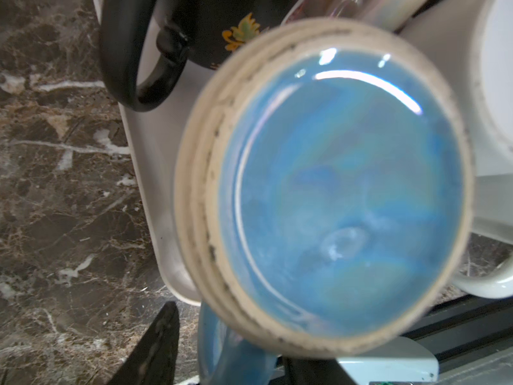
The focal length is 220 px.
Q1. If you sort the dark mug at [206, 28] and the black handle at [127, 15] by x ascending, which is at index 0, the black handle at [127, 15] or the dark mug at [206, 28]?
A1. the black handle

Q2. Consider two statements: the black handle at [127, 15] is to the right of the dark mug at [206, 28], and the black handle at [127, 15] is to the left of the dark mug at [206, 28]. Which statement holds, the first claim or the second claim?
A2. the second claim

Q3. If the camera's near clipping plane were pushed steadily outward, which of the dark mug at [206, 28] or the black handle at [127, 15] would get clipped first?
A3. the black handle

Q4. Suppose a laser rangefinder on the camera measures both. Which reflection returns later, the dark mug at [206, 28] or the black handle at [127, 15]?
A4. the dark mug

